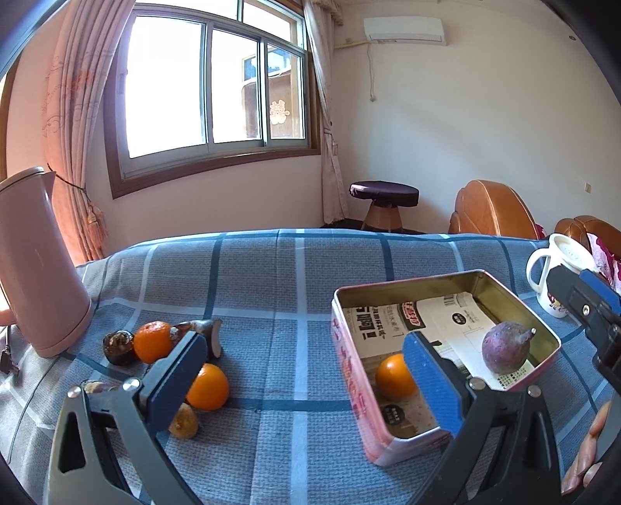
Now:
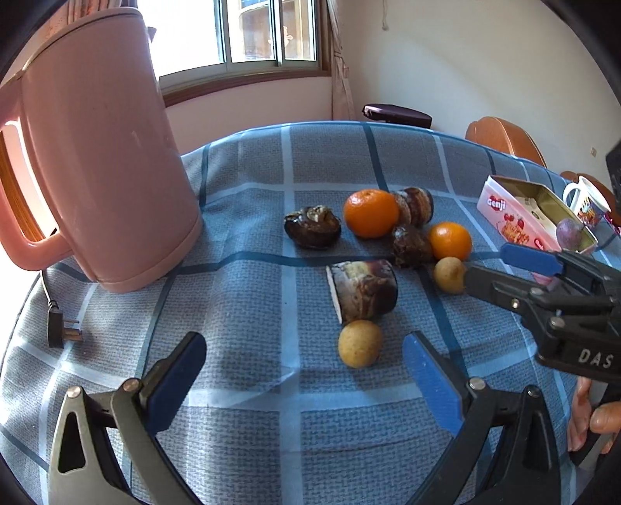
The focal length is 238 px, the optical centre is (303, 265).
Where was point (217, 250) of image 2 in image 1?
[81, 348]
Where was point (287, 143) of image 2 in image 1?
[147, 263]
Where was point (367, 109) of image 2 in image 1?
[353, 188]
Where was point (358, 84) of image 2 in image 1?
[348, 161]
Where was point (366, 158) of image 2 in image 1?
[205, 278]
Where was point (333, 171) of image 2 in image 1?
[170, 293]
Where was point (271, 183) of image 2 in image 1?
[130, 300]
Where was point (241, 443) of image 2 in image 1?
out of view
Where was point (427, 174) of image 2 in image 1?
[272, 291]
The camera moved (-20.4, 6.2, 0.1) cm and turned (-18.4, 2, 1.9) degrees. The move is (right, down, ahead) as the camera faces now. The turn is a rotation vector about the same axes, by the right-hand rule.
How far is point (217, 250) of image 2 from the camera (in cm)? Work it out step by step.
Same point in image 1: (81, 348)
Lens distortion: too large to triangulate
Depth by eye: about 19.6 cm
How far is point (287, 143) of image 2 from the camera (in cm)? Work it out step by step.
Same point in image 1: (147, 263)
Lens distortion: too large to triangulate
Depth by eye: about 25.2 cm
